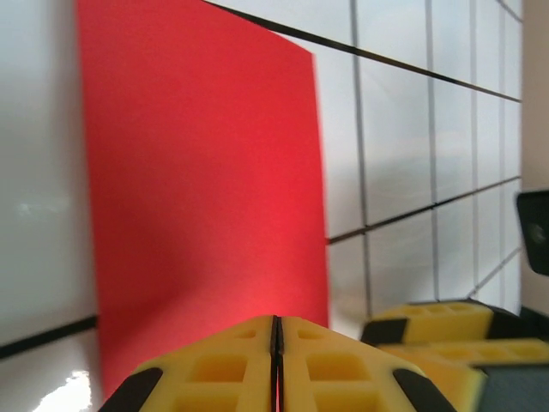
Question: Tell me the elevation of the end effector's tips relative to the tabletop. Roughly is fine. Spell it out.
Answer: Forty-one millimetres

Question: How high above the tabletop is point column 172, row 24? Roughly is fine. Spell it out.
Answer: Zero millimetres

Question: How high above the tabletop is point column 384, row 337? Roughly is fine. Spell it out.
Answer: Twenty-seven millimetres

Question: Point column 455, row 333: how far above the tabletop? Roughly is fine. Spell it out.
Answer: Fifty-one millimetres

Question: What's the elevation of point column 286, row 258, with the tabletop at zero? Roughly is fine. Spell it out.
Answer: Zero millimetres

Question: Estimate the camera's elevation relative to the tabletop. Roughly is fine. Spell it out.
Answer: One hundred eight millimetres

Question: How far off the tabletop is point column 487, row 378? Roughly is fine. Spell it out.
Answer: Seventy-eight millimetres

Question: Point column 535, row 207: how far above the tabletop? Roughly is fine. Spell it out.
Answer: Seventy-six millimetres

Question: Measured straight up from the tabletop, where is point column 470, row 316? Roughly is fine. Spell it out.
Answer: Fifty-six millimetres

